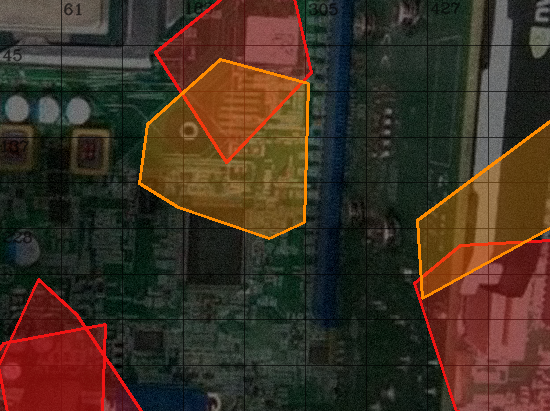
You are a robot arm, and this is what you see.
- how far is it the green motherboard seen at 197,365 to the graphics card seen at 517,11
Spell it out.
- twelve centimetres
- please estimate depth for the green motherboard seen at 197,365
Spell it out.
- nineteen centimetres
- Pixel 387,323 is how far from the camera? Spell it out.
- fourteen centimetres
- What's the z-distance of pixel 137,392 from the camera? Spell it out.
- eighteen centimetres
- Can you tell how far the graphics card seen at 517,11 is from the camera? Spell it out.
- eleven centimetres
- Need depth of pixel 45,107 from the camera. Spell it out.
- sixteen centimetres
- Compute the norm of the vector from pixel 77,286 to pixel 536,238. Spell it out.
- eleven centimetres
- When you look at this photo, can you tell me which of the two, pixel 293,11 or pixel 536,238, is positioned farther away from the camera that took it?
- pixel 293,11
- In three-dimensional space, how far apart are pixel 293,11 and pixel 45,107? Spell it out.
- seven centimetres
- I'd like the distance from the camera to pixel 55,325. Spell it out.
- seventeen centimetres
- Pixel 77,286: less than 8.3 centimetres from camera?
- no
